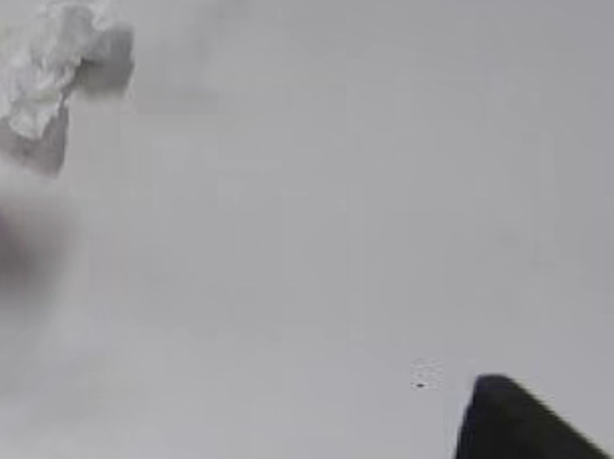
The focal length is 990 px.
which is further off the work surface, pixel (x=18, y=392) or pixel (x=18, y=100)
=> pixel (x=18, y=100)
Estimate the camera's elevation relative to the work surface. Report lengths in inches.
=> 12.3
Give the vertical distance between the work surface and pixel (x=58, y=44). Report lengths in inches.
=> 0.9
